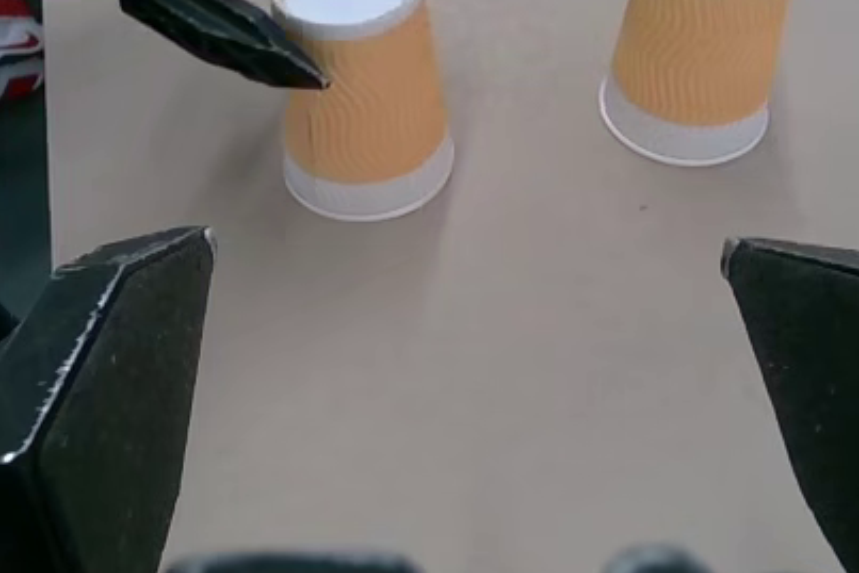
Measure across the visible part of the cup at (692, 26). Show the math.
Physical span: about 5.8 cm
Endpoints: (626, 16), (779, 41)
Span in the image = sqrt((779 - 626)^2 + (41 - 16)^2) = 155 px
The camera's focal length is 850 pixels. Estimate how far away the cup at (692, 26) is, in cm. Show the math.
Depth = focal length * physical span / span in the image = 850 * 5.8 / 155 = 31.8 cm
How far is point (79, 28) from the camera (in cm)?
41.6
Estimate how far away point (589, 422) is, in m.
0.268
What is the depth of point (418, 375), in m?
0.282
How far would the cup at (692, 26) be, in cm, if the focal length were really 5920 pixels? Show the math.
Depth = focal length * physical span / span in the image = 5920 * 5.8 / 155 = 221.5 cm
